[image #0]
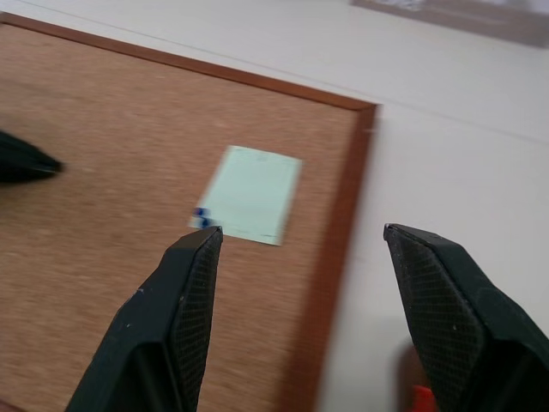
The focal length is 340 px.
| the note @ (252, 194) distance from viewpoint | 211 mm |
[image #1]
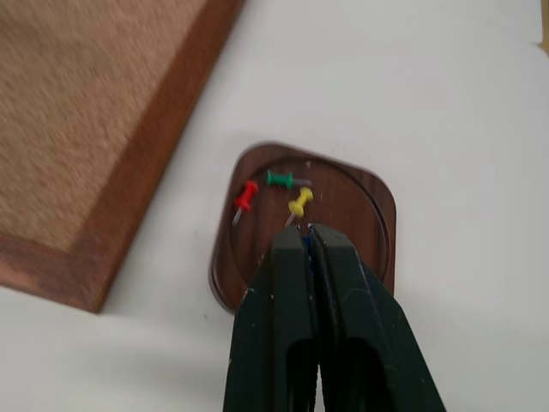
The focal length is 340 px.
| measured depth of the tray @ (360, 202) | 177 mm |
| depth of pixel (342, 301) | 63 mm |
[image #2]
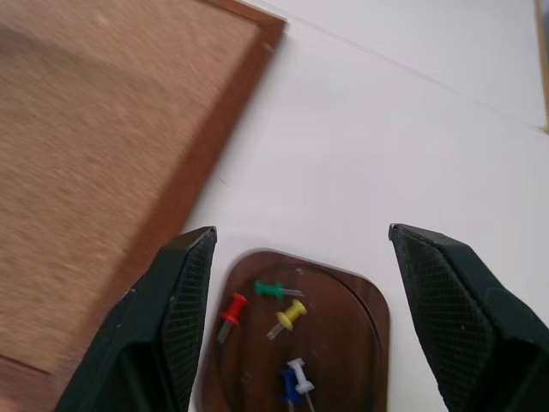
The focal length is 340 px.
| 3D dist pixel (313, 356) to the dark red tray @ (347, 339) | 20 mm |
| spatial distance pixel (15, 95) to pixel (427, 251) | 221 mm |
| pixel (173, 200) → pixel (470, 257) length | 142 mm |
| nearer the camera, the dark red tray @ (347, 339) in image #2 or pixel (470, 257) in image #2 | pixel (470, 257) in image #2 |
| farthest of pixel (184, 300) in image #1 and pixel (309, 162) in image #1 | pixel (309, 162) in image #1 |
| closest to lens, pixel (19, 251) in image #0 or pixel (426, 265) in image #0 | pixel (426, 265) in image #0 |
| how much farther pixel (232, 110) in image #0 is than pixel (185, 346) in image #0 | 202 mm |
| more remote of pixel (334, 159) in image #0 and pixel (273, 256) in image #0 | pixel (334, 159) in image #0 |
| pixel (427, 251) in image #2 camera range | 82 mm |
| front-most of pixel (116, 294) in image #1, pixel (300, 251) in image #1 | pixel (300, 251) in image #1 |
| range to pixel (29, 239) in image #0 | 176 mm |
